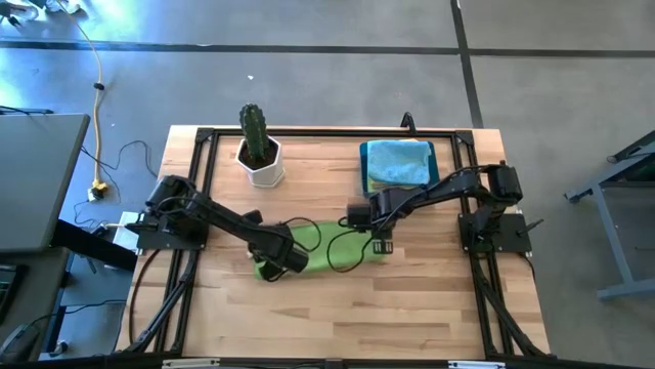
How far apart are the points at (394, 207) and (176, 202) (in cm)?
47.7
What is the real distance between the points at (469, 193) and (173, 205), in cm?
61.4
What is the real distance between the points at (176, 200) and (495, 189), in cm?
67.5
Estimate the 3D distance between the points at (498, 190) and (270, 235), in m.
0.50
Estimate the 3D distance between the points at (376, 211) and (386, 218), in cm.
4.8
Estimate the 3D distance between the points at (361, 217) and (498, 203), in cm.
31.0
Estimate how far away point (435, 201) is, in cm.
72.3
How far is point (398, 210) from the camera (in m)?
0.74
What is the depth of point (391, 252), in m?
0.91
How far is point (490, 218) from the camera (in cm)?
84.5
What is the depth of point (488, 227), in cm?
88.6
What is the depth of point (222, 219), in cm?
67.6
